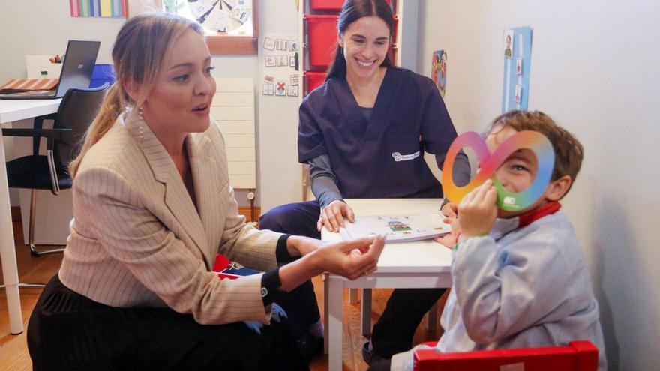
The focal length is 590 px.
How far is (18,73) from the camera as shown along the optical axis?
3395 millimetres

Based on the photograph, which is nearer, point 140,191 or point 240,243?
point 140,191

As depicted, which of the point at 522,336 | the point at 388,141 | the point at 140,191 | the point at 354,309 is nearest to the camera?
the point at 522,336

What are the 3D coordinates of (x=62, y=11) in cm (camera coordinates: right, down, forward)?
(-152, -99, 335)

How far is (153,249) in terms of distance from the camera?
3.81 ft

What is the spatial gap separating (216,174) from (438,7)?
168cm

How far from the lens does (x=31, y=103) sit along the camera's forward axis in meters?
2.68

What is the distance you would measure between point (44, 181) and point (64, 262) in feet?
4.93

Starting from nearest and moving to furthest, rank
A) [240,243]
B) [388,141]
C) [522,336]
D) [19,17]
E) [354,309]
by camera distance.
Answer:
[522,336], [240,243], [388,141], [354,309], [19,17]

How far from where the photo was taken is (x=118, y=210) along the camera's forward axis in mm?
1148

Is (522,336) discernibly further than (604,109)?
No

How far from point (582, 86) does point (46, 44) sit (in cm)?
307

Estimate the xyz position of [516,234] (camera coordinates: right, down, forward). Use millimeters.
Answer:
(318, 84, 1004)

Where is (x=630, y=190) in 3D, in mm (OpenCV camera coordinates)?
(563, 10, 1104)

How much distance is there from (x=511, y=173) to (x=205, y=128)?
2.18 feet

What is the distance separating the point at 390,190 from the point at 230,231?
0.61 m

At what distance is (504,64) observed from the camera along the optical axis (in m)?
1.80

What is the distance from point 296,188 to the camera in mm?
3492

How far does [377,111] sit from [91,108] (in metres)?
1.51

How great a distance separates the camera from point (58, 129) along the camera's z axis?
252cm

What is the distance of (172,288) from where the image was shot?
1.16 m

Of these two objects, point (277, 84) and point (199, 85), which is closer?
point (199, 85)

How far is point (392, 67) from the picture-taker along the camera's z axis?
6.46 ft
